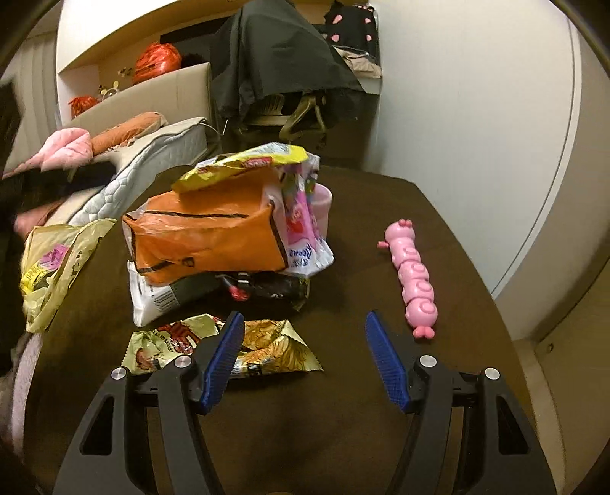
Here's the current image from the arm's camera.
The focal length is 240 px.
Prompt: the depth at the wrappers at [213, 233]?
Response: 6.4 in from the camera.

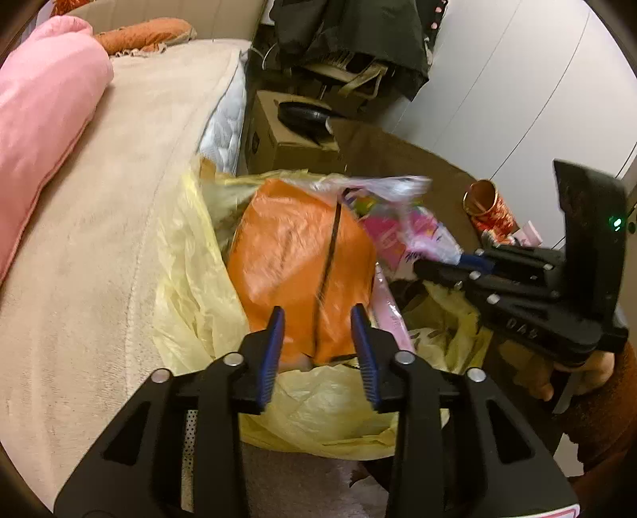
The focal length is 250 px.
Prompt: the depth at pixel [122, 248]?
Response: 4.7 in from the camera.

